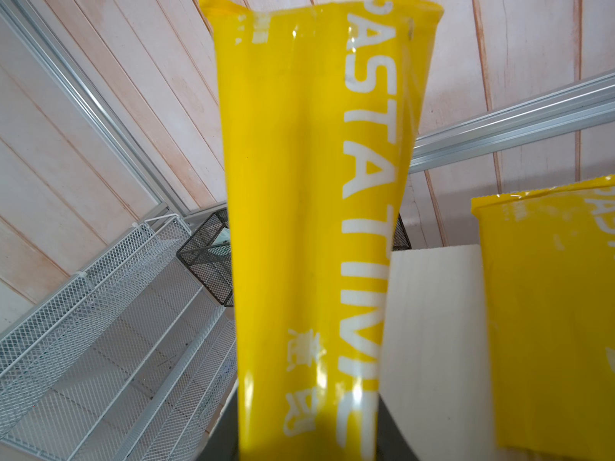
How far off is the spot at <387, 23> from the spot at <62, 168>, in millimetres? 581 mm.
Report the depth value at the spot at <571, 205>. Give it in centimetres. 15.8 cm.
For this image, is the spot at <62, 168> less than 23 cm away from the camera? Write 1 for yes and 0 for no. 0
